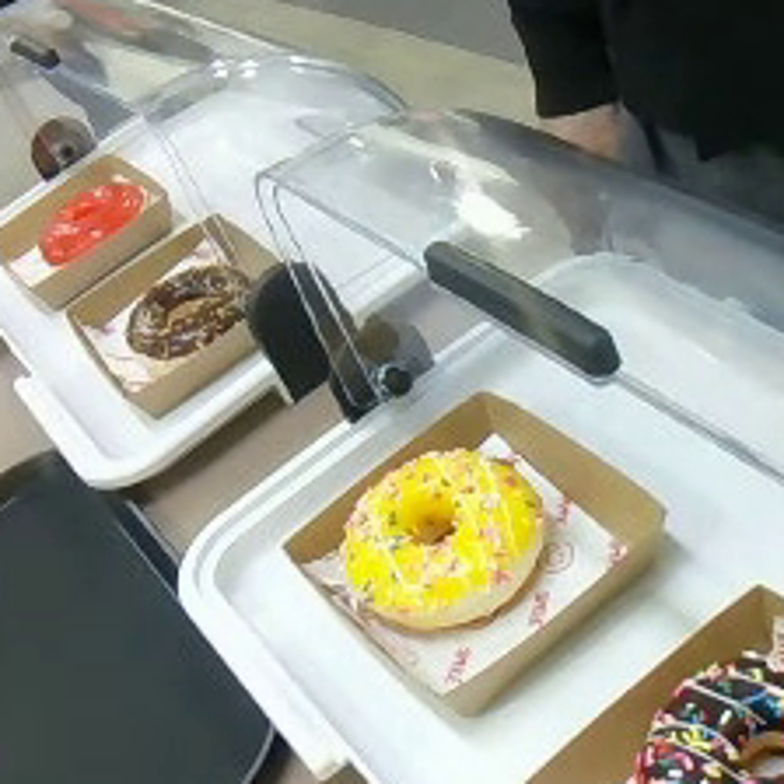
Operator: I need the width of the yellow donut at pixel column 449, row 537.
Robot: Somewhere near 8.6 centimeters.
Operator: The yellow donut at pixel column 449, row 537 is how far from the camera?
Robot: I'd estimate 56.2 centimeters.
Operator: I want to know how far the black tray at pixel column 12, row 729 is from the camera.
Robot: 66.7 centimeters from the camera.
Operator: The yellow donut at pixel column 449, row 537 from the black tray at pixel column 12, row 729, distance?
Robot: My estimate is 28.8 centimeters.
